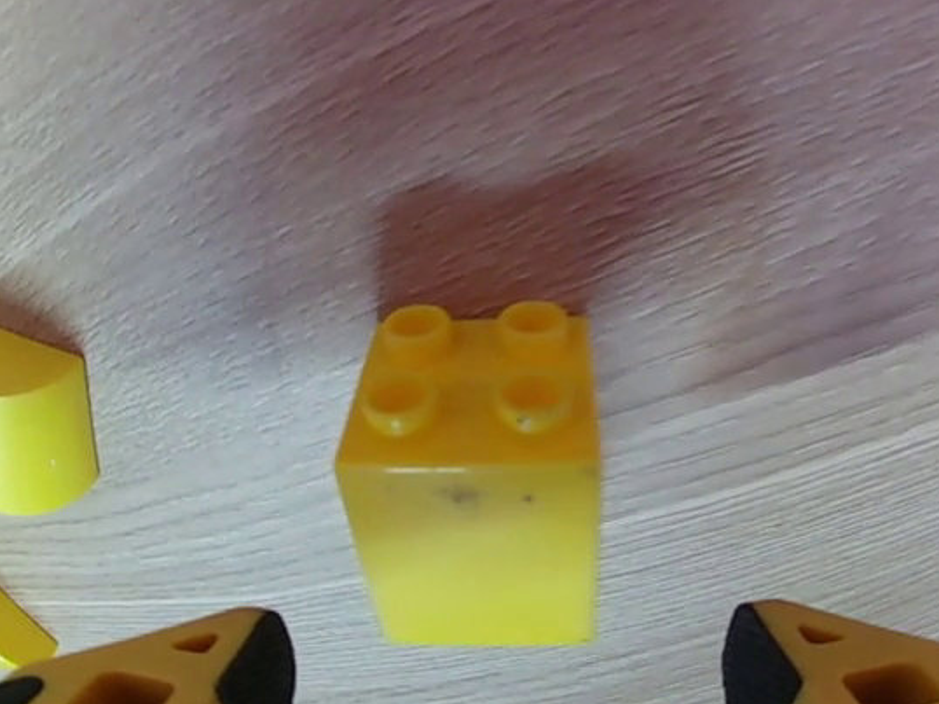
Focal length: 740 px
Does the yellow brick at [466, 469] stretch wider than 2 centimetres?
Yes.

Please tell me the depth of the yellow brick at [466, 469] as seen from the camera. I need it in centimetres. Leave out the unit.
8.2

